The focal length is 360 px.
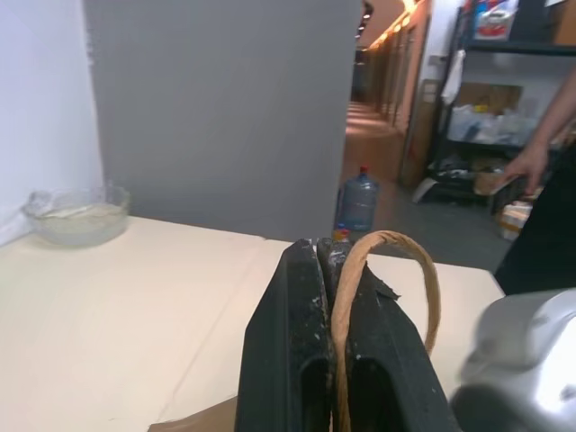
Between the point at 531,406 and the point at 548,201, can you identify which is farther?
the point at 548,201

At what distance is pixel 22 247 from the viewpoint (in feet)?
1.875

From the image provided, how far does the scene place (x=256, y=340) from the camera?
6.4 centimetres

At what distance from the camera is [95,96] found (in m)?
0.708

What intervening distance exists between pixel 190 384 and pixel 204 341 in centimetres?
6.1

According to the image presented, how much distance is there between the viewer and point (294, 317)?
0.063 m

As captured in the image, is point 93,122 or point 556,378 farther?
point 93,122

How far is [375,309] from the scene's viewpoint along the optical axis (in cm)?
6.7

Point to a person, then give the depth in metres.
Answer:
(540, 153), 0.839 metres

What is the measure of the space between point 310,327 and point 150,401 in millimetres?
327

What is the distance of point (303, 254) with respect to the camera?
0.079m

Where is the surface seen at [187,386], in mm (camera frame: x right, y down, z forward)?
(-96, 162, 342)

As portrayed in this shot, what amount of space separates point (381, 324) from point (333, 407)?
16 millimetres

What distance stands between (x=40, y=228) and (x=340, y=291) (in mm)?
647

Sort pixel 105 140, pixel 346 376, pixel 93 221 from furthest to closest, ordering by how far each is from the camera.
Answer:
pixel 105 140
pixel 93 221
pixel 346 376

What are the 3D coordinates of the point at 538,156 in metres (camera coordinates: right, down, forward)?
(0.600, -0.151, 0.840)

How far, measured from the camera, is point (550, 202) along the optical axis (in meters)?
0.818

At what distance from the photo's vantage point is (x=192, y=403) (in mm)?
325
